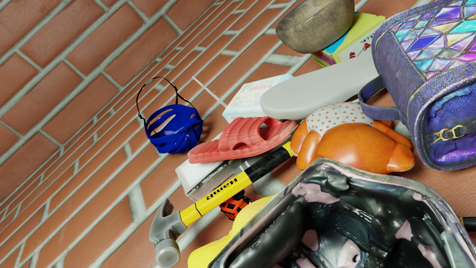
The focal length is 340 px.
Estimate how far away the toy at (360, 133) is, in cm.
48.6
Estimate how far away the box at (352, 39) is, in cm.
73.1
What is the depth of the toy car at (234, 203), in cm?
61.7
